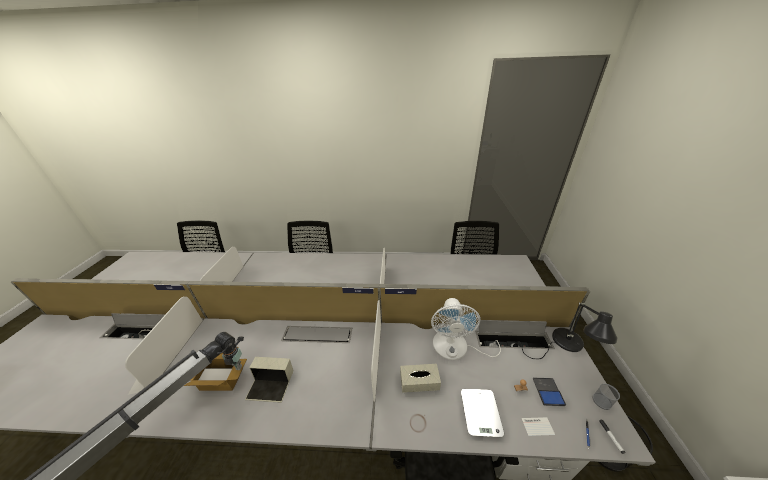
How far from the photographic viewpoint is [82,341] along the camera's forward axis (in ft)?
5.984

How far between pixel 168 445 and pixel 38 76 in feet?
12.012

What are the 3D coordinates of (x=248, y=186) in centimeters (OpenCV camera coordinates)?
(-159.4, -62.9, 323.1)

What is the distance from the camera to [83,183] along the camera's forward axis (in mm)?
3328

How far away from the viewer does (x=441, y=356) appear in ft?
5.410

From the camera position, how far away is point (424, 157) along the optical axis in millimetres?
2929

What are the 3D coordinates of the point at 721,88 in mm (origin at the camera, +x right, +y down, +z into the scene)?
(1965, -882, 1599)

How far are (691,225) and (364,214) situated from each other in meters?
2.733

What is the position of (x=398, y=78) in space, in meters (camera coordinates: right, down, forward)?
(0.134, -1.493, 2.538)

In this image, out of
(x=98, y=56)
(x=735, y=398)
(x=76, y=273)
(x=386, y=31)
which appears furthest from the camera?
(x=76, y=273)

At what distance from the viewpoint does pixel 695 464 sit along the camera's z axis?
1716 mm

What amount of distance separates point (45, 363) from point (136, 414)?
128.1 cm

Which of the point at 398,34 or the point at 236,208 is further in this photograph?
the point at 236,208

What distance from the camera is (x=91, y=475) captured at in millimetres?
1831

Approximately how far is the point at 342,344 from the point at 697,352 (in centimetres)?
222.8

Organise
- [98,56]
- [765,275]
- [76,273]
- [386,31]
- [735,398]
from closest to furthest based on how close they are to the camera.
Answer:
1. [765,275]
2. [735,398]
3. [386,31]
4. [98,56]
5. [76,273]

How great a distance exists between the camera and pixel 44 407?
1.476 metres

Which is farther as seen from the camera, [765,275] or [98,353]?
[98,353]

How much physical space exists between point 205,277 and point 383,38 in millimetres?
2417

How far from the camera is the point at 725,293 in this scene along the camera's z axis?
1574 mm

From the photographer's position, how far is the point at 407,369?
1.515 metres

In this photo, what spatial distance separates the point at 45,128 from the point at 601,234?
582.4 cm

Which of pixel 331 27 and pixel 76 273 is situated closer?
pixel 331 27
